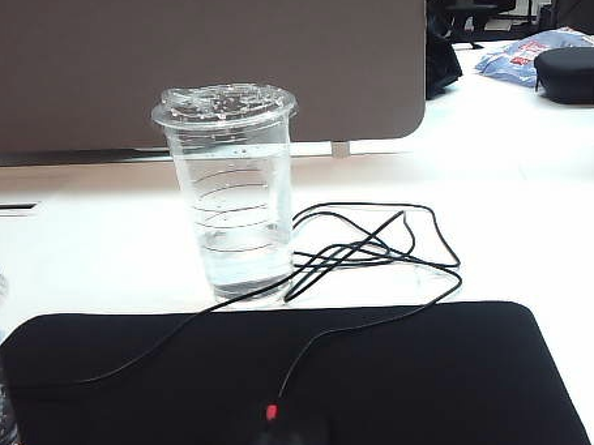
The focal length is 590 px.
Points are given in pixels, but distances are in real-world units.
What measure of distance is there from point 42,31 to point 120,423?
51.7 cm

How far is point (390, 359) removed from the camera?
1.179 ft

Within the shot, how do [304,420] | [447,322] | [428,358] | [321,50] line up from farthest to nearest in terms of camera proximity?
[321,50] → [447,322] → [428,358] → [304,420]

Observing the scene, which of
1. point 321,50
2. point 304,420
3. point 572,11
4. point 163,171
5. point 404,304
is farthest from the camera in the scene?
point 572,11

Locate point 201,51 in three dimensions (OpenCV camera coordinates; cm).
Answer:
(-10.6, -19.1, 67.5)

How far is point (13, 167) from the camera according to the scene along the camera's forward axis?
78.7 centimetres

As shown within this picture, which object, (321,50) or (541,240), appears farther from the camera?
(321,50)

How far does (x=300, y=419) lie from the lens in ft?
1.047

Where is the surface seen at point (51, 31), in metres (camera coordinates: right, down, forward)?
(-0.273, -0.213, 0.691)

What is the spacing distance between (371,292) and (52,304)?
24.5 centimetres

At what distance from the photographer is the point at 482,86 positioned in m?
0.953

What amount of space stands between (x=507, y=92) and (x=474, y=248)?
20.58 inches

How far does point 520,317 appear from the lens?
384mm

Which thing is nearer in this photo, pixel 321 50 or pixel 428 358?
pixel 428 358

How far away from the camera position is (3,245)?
575 millimetres

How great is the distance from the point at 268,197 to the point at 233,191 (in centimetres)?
2.6

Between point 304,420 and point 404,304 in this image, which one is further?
point 404,304

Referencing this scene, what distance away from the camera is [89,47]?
2.274 ft

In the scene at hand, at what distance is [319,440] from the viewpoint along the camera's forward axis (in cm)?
30.1

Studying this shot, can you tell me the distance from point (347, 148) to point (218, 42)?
7.45 inches

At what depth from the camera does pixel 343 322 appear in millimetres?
399

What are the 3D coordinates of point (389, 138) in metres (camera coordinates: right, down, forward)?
(0.109, -0.099, 0.695)

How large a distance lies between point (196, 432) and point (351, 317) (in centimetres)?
13.1
